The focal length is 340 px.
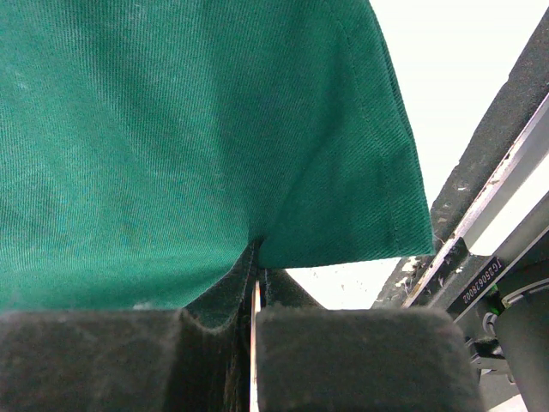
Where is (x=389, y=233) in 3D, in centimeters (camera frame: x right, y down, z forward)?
(3.4, 0.8, 10.2)

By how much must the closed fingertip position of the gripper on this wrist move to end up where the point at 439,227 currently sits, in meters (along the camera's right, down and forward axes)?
(0.083, -0.011, 0.009)

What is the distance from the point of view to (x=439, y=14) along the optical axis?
8.2 centimetres

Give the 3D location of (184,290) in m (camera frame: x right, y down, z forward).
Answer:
(-0.044, 0.039, 0.160)

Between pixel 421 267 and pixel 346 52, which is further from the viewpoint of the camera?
pixel 421 267

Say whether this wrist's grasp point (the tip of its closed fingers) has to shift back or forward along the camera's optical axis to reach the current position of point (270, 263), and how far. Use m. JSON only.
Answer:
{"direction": "back", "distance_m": 0.031}

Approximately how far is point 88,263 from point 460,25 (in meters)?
0.16

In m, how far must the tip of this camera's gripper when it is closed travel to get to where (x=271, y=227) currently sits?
0.02

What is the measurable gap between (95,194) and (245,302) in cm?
7.2

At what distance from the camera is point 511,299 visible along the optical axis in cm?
14.4

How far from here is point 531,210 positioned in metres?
0.13

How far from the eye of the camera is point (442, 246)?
16.8 centimetres

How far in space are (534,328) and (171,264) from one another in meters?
0.15

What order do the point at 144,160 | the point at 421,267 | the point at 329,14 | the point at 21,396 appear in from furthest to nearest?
the point at 421,267 → the point at 144,160 → the point at 329,14 → the point at 21,396

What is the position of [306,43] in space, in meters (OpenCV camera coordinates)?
(0.008, -0.045, 0.092)

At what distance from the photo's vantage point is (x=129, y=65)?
0.298 ft

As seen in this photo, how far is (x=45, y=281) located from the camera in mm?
147

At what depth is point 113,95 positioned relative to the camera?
96mm

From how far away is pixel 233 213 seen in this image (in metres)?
0.13

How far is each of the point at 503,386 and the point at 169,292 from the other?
248mm

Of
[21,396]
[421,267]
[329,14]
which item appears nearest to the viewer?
[21,396]

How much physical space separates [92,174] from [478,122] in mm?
126

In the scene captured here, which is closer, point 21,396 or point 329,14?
point 21,396

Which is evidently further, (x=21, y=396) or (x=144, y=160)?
(x=144, y=160)

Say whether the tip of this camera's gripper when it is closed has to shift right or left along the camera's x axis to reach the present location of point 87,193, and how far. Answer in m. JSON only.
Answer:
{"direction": "left", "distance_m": 0.062}

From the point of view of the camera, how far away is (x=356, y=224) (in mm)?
108
